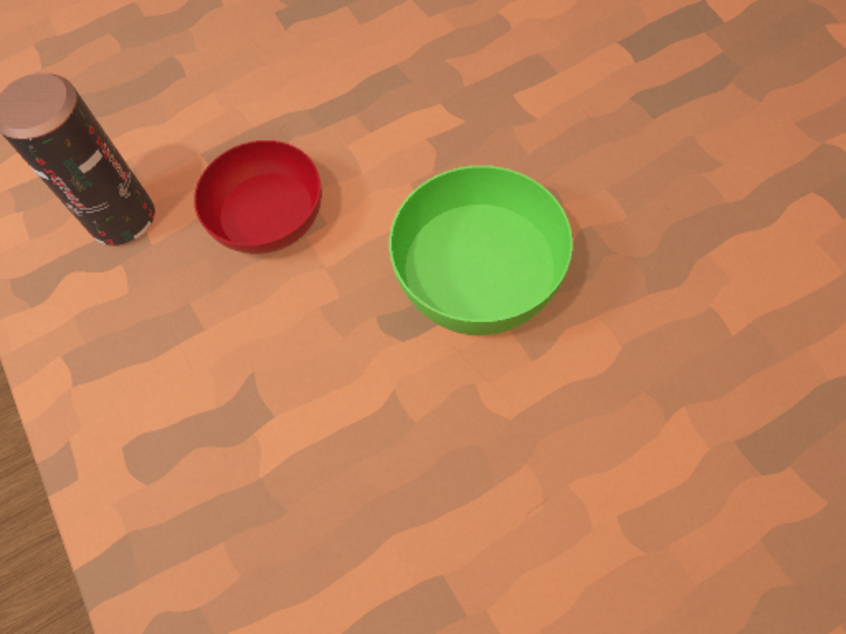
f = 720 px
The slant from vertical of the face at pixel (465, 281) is 90 deg.
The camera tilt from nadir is 26 deg.
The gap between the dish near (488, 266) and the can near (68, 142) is 19.5 cm.
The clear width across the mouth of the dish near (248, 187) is 9.2 cm.
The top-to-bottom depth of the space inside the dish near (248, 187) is 2.6 cm.
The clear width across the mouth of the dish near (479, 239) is 12.2 cm.
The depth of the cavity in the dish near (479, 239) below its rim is 3.7 cm.
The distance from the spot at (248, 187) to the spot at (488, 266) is 20.1 cm.
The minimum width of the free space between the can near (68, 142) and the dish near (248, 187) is 4.2 cm.
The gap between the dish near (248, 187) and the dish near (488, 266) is 6.1 cm.
